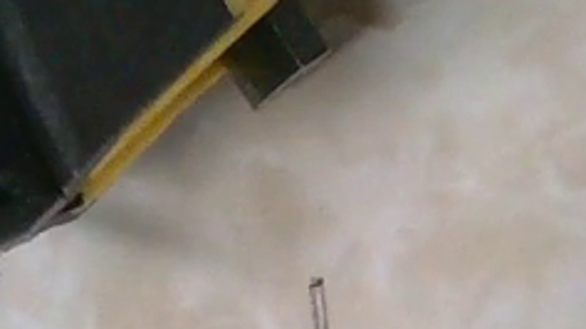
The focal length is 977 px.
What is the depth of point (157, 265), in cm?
24.0
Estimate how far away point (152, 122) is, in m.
0.165
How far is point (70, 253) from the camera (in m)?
0.268
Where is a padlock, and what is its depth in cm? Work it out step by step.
Pixel: (282, 58)
Endpoints: (235, 81), (313, 20)
Span in the image = √((313 − 235)² + (81 − 20)²) = 99 px
Actual span ≈ 1.9 cm
Depth = focal length × actual span / span in the image = 977 × 1.9 / 99 = 18.8 cm
